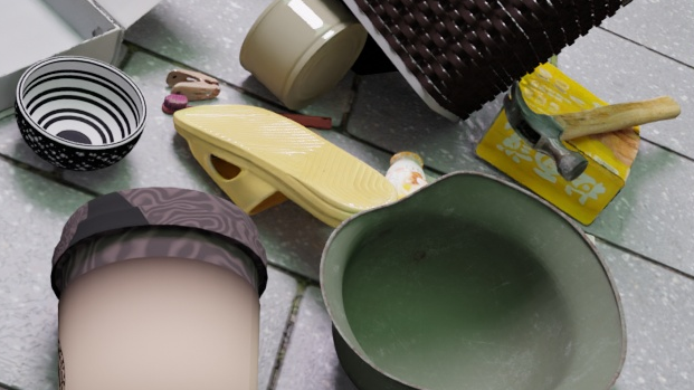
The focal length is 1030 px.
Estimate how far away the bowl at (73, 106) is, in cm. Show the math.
Edges: (14, 113), (147, 113)
True size ≈ 12.5 cm
Size in pixels = 147 − 14 = 133 px
Depth = focal length × true size / size in pixels = 1030 × 12.5 / 133 = 96.8 cm
